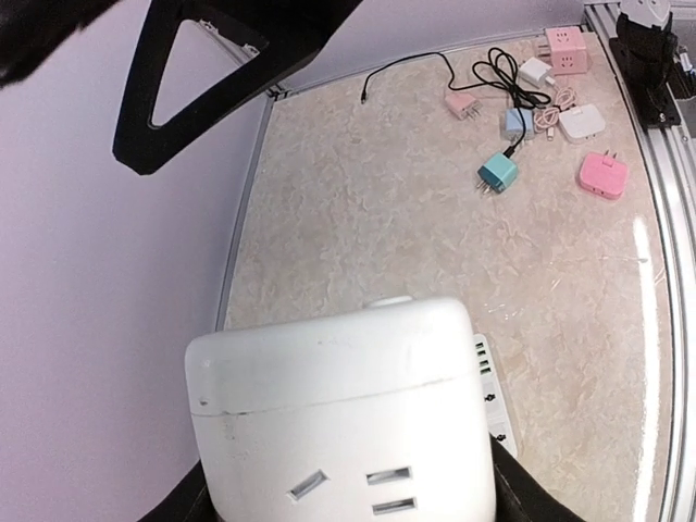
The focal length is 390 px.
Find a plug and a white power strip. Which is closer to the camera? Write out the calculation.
Plug: pixel (498, 171), depth ≈ 49.1 cm
White power strip: pixel (496, 410), depth ≈ 39.5 cm
Depths: 39.5 < 49.1
Closer: white power strip
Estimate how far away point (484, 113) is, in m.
0.563
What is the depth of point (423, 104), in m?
0.627
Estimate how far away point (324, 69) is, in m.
0.818
